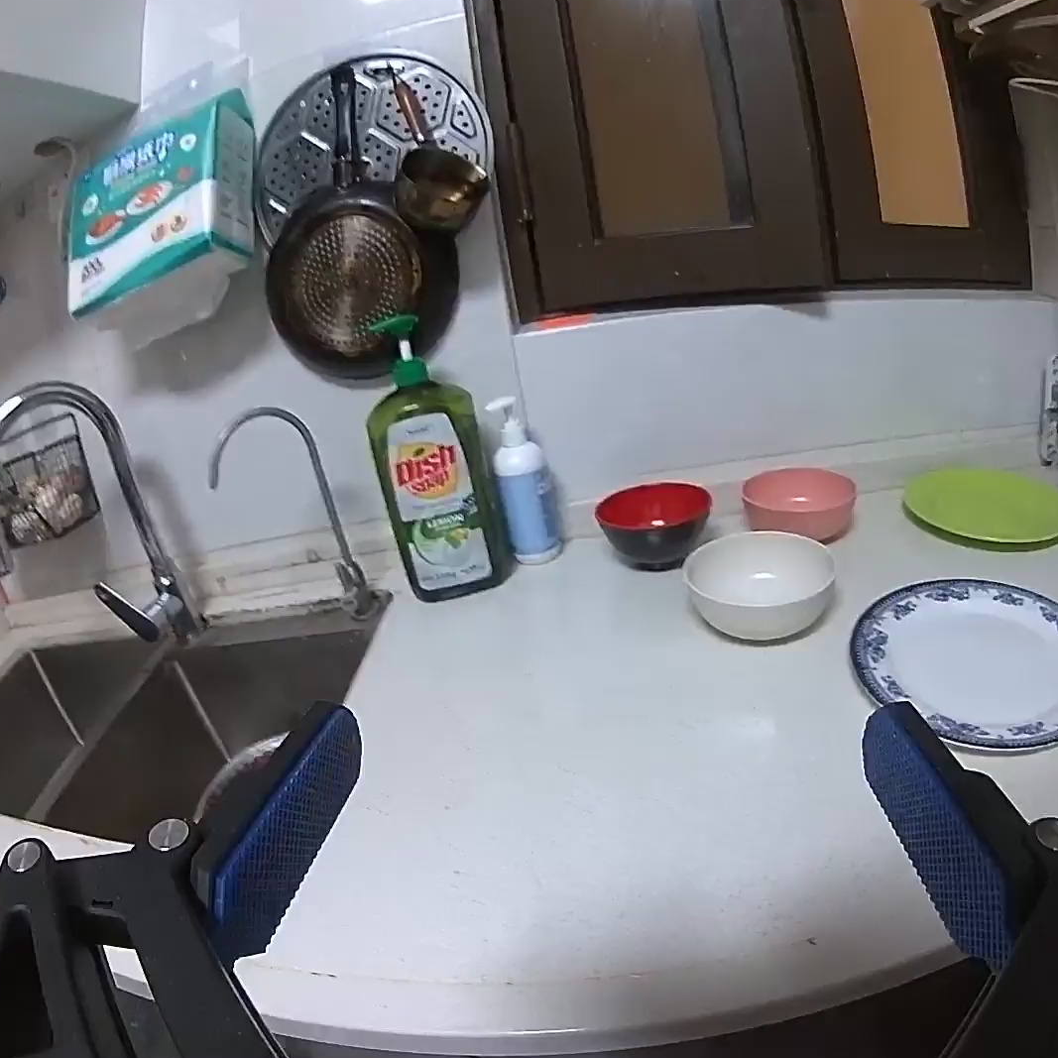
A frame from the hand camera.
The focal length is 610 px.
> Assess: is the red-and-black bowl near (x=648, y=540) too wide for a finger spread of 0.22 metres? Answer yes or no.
no
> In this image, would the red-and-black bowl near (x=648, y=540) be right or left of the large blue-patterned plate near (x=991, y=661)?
left
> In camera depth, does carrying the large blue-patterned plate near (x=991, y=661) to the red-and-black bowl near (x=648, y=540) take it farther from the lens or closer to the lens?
farther
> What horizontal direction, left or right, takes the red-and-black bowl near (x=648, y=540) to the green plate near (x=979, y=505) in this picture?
right
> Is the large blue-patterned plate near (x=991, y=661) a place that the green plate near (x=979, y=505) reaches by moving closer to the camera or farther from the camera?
closer
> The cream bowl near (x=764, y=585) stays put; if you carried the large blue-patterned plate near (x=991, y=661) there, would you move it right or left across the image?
left
